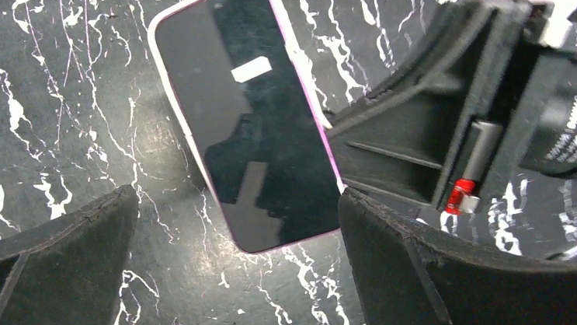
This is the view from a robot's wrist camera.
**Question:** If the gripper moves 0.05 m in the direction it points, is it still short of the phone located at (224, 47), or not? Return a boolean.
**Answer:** True

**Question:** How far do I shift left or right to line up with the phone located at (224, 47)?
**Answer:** 0.007 m left.

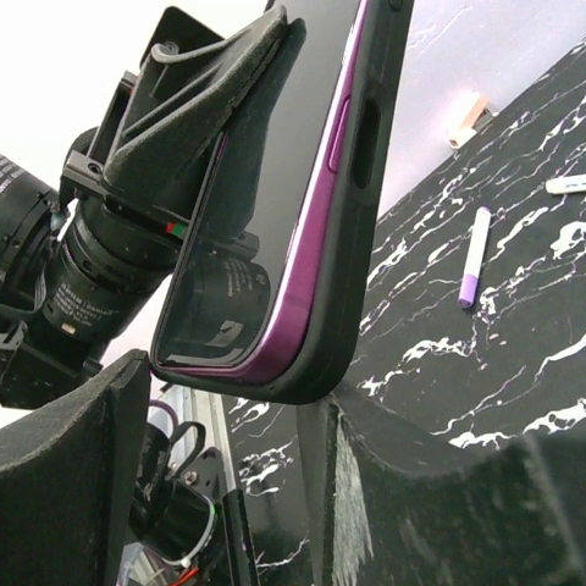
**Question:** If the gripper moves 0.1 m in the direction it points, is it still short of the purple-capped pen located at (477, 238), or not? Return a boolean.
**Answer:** True

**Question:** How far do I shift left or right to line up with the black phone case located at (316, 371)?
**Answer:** 0.021 m right.

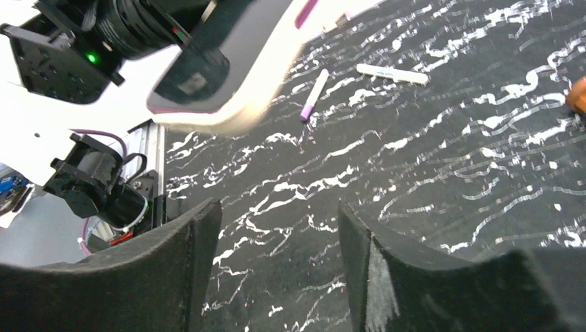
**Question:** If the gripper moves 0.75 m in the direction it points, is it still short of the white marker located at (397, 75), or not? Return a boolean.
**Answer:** False

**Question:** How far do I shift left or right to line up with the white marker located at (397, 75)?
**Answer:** 0.172 m right.

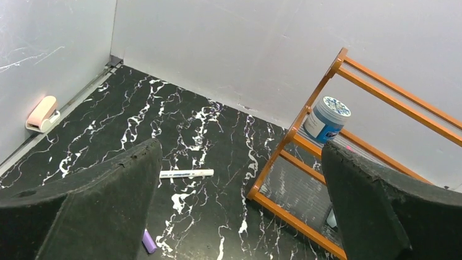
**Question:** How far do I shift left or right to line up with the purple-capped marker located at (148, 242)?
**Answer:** 0.139 m left.

